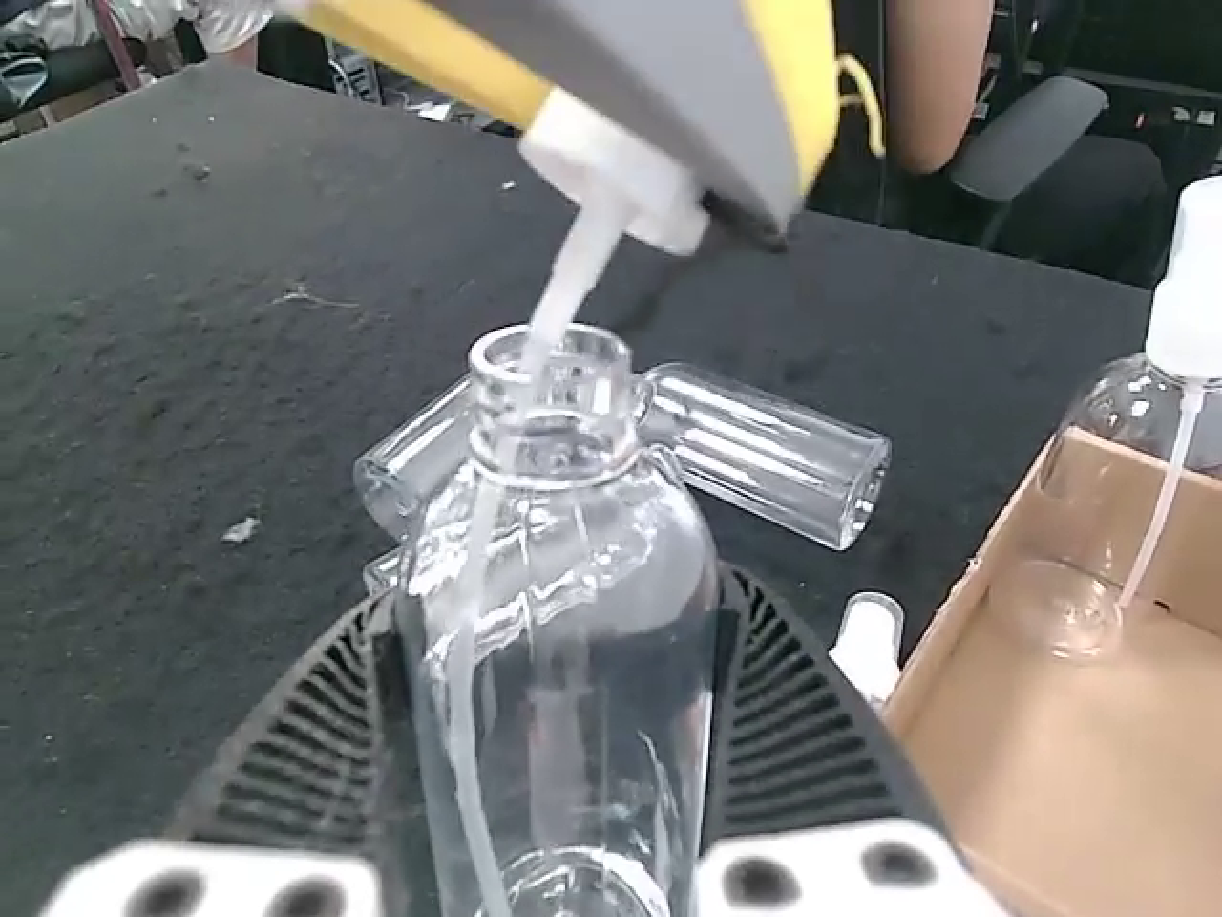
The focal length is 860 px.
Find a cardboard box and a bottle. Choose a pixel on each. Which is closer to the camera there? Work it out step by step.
Cardboard box: pixel (1072, 774), depth ≈ 22.7 cm
Bottle: pixel (566, 746), depth ≈ 11.4 cm
Depths: 11.4 < 22.7
Closer: bottle
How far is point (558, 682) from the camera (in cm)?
10.9
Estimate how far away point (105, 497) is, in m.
0.316
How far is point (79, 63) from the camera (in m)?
1.523
